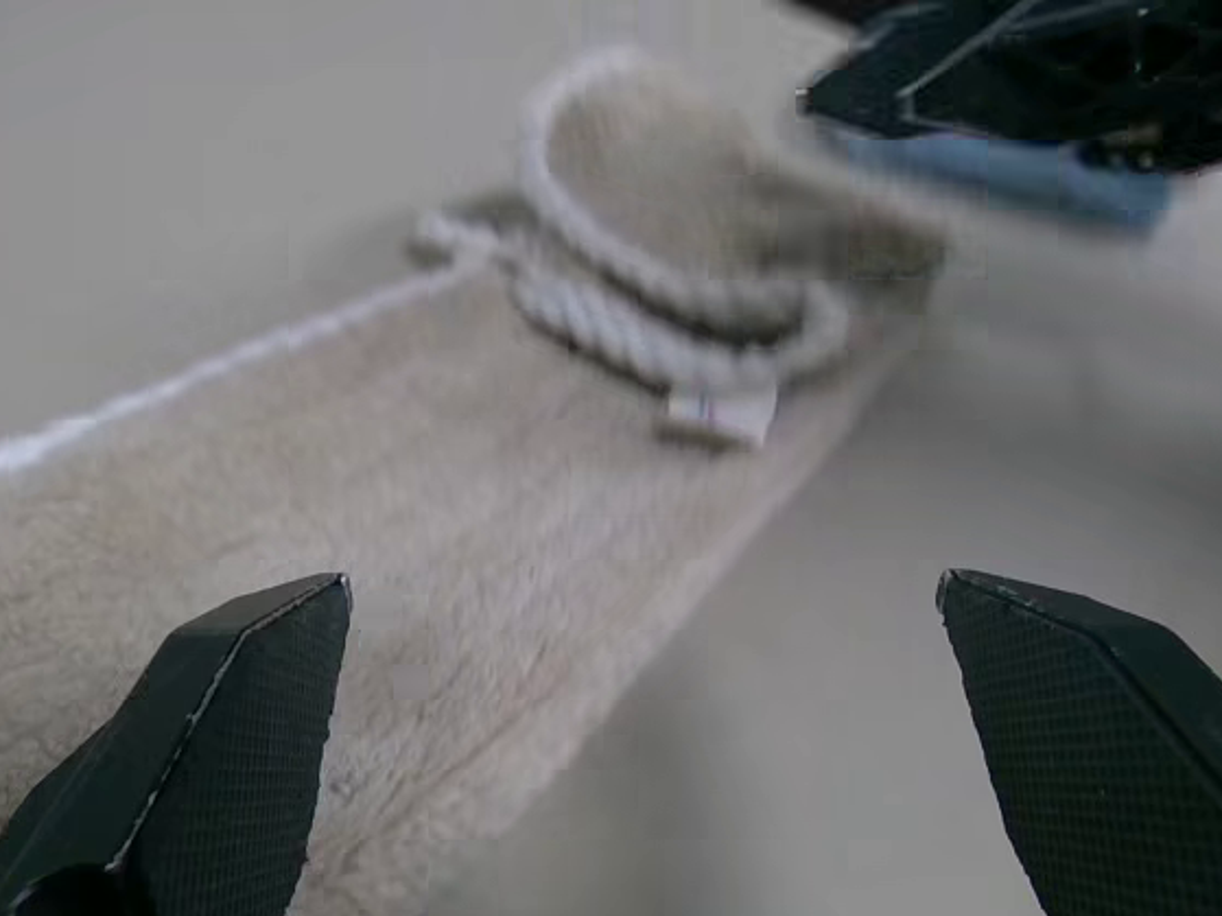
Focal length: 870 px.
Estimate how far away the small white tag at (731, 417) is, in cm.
22.3
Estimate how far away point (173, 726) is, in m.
0.065
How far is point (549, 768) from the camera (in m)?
0.139
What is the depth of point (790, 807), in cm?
14.3
